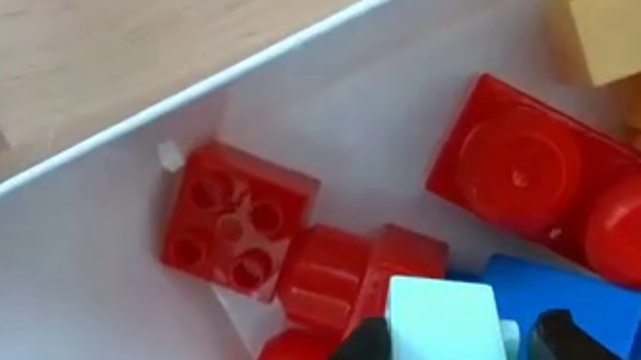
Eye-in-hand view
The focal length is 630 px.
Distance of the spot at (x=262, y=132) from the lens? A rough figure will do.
18 centimeters
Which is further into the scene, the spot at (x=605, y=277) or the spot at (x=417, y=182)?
the spot at (x=417, y=182)
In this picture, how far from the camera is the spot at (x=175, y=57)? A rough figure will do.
18 centimeters
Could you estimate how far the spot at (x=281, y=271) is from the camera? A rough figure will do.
16 centimeters
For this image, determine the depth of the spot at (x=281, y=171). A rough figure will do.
17 centimeters
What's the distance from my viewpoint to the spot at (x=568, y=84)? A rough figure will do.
16 centimeters
